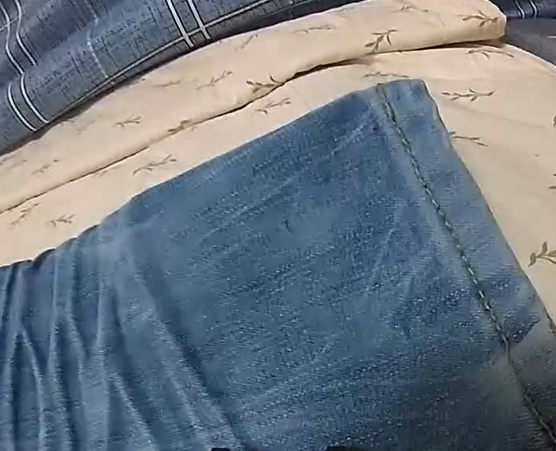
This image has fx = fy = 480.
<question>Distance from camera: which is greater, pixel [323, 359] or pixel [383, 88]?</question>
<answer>Pixel [383, 88].</answer>
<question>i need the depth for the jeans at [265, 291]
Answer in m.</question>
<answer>0.149 m.</answer>
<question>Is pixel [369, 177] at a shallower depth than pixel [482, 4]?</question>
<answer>Yes.</answer>
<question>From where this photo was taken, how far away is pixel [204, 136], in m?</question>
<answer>0.269 m.</answer>
